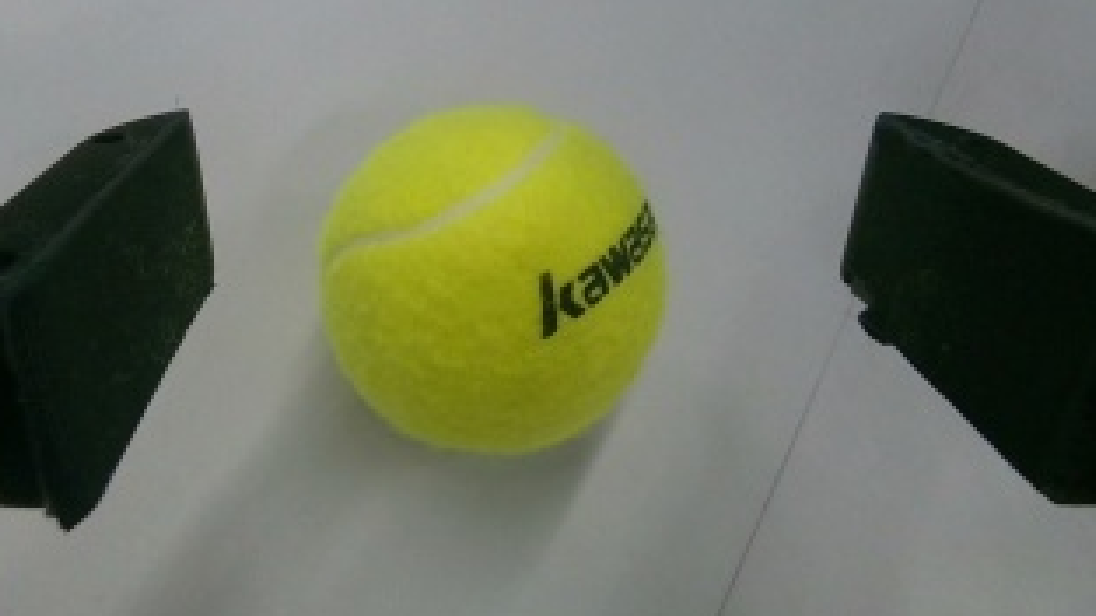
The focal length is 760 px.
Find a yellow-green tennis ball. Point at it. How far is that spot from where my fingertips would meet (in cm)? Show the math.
Where the fingertips would meet: pixel (512, 184), depth ≈ 10.8 cm
Yellow-green tennis ball: pixel (491, 278), depth ≈ 11.7 cm
Forward = object depth − fingertip depth = 11.7 − 10.8 = 0.9 cm
Right of the fingertips ≈ -0.3 cm
Down from the fingertips ≈ 1.4 cm
Distance = √(forward² + right² + down²) = √(0.9² + (-0.3)² + 1.4²) = 1.7 cm
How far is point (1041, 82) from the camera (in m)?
0.282
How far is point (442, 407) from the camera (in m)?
0.124
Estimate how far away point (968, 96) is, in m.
0.268
